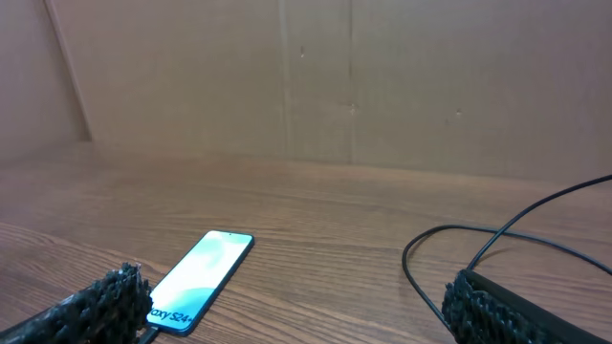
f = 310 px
Relative to the jaws, the side-to-side position of the phone near (x=184, y=295) is 132 mm to the left.
Depth-wise, along the approach, the phone near (x=184, y=295) lies in front of the fingers by 179 mm.
The gripper's vertical error to the phone near (x=184, y=295), expressed in its own frame, is 195 mm down.
